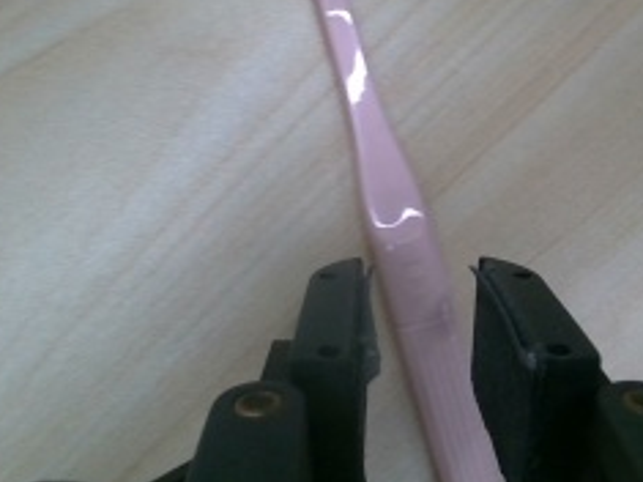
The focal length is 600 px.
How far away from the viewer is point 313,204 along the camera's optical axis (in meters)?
0.123

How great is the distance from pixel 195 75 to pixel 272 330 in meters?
0.053

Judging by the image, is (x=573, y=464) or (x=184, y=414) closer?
(x=573, y=464)

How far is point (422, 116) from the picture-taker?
126mm

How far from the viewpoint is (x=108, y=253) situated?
4.67 inches

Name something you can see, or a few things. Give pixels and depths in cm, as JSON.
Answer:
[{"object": "toothbrush", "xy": [387, 201], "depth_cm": 12.4}]

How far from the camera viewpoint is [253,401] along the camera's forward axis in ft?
0.226

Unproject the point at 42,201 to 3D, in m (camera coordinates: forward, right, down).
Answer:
(0.117, -0.053, -0.007)

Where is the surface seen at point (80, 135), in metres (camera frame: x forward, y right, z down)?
(0.118, -0.046, -0.020)

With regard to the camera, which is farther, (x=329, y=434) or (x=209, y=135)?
(x=209, y=135)

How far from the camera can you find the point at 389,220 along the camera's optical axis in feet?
0.407

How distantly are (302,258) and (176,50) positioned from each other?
0.048 metres

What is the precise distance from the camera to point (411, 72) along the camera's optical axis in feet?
0.413

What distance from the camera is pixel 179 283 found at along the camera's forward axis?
4.73 inches

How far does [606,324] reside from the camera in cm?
13.1

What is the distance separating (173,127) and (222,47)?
0.019 metres

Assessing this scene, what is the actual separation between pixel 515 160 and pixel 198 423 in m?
0.087
